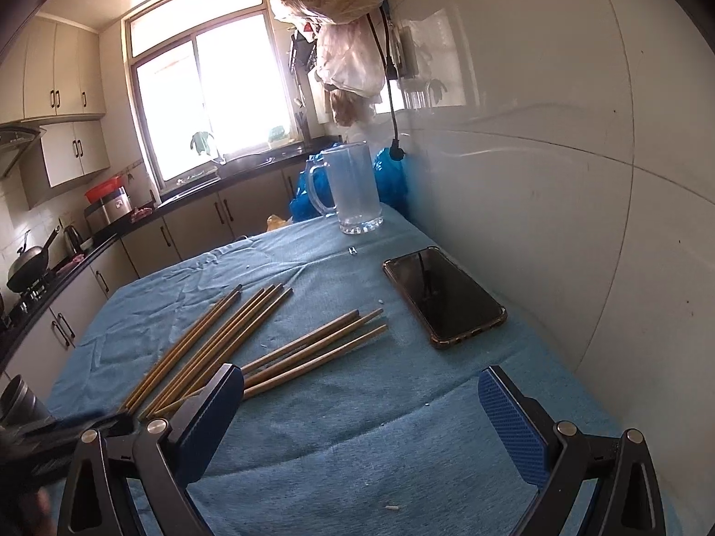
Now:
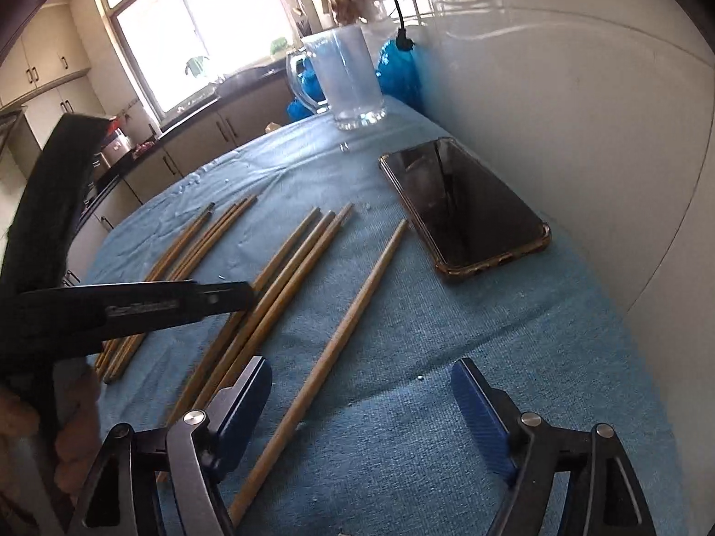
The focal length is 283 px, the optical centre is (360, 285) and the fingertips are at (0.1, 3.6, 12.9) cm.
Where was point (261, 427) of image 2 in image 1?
[318, 444]
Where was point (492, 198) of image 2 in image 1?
[466, 291]
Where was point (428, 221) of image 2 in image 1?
[423, 309]
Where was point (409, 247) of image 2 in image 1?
[410, 328]
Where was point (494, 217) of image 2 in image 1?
[468, 304]
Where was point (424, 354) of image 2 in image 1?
[428, 391]
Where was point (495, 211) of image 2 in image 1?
[468, 299]
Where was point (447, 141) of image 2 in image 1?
[433, 250]
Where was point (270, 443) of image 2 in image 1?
[328, 452]
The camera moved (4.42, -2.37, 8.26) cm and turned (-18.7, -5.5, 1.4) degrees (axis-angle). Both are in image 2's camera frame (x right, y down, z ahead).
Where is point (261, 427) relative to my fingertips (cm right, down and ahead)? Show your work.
Match in image 1: (318, 444)
Lens distortion: too large to triangulate
Depth ≈ 13.4 cm
Right of the camera ≈ -5.4 cm
Down from the camera ≈ 7.8 cm
From the fingertips = (right, down, depth) − fingertips = (-5.4, 7.8, 13.4) − (0.1, 3.6, 12.9) = (-5.5, 4.2, 0.5) cm
Would the fingertips close on that exact spot? no
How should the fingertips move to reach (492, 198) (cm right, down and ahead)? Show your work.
Match in image 1: (466, 291)
Lens distortion: too large to triangulate
Depth ≈ 18.5 cm
Right of the camera ≈ 9.7 cm
Down from the camera ≈ -6.4 cm
From the fingertips = (right, down, depth) − fingertips = (9.7, -6.4, 18.5) − (0.1, 3.6, 12.9) = (9.6, -10.0, 5.6) cm
Would the fingertips close on that exact spot? no
